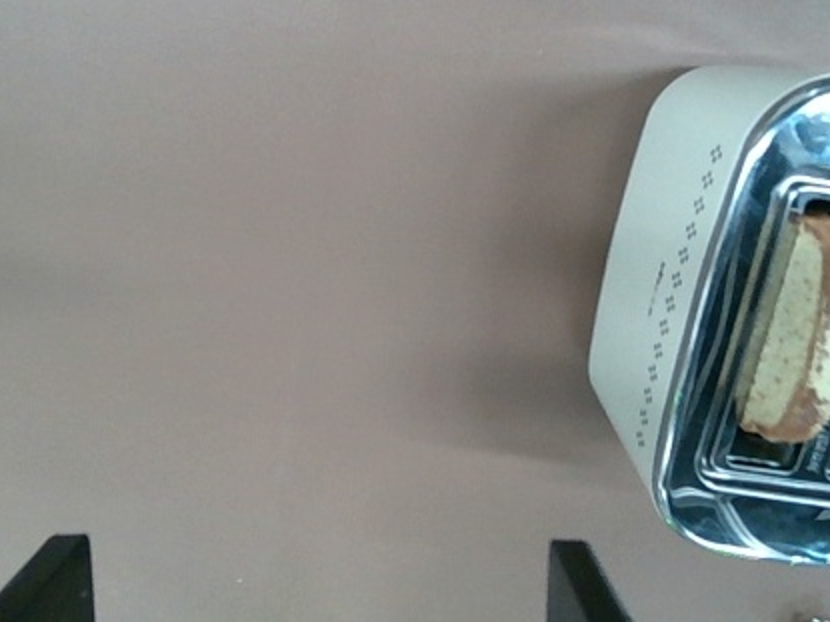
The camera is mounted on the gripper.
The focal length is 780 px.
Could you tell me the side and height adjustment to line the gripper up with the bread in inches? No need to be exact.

It needs 8 inches to the right and 1 inch up.

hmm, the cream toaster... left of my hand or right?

Looks like right.

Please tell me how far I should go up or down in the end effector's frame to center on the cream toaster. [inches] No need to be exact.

Shift 1 inch up to line up.

